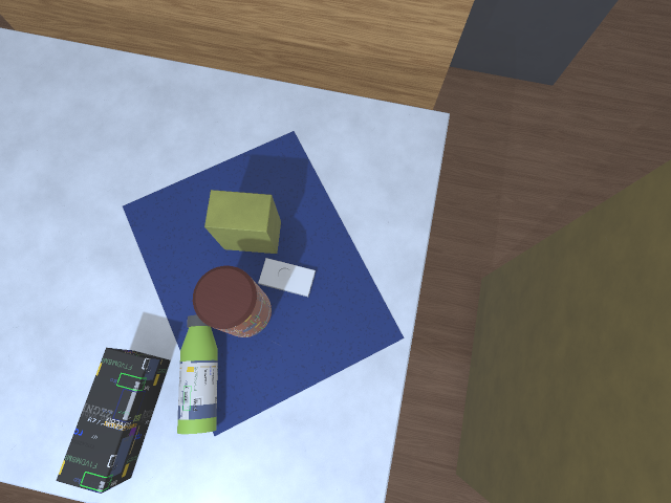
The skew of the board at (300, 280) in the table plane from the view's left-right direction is 15°.
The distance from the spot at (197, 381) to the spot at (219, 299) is 12cm.
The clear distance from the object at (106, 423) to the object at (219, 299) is 8cm.
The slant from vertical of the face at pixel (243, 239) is 0°.
